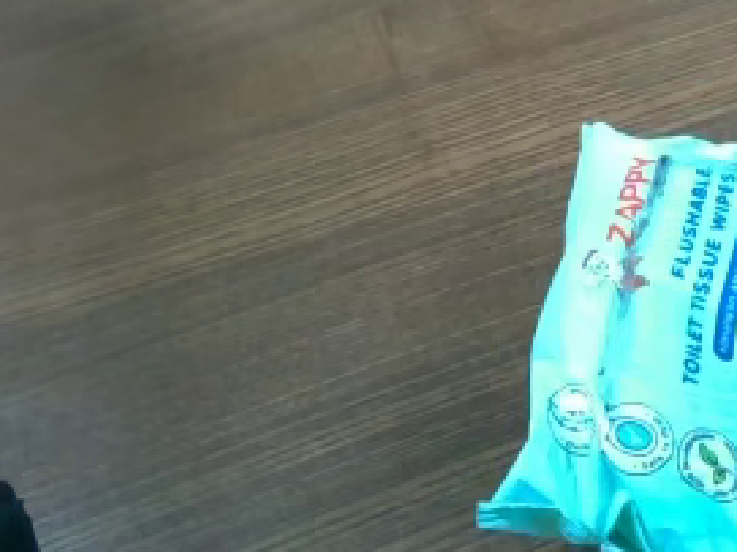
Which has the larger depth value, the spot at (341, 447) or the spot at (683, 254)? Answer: the spot at (341, 447)
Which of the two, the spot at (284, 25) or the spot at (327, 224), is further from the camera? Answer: the spot at (284, 25)
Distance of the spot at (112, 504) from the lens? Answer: about 22.9 centimeters
